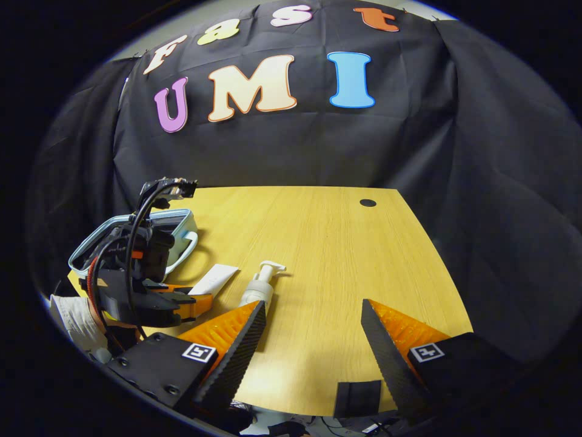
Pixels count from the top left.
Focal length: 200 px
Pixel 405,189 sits 738 mm from the camera.
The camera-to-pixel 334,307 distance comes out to 294 mm.
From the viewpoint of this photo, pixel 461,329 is 180 mm away.
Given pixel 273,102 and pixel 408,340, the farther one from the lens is pixel 273,102.
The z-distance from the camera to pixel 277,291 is 343 mm.
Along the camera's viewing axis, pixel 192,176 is 892 mm out.
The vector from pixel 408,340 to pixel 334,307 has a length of 241 mm.
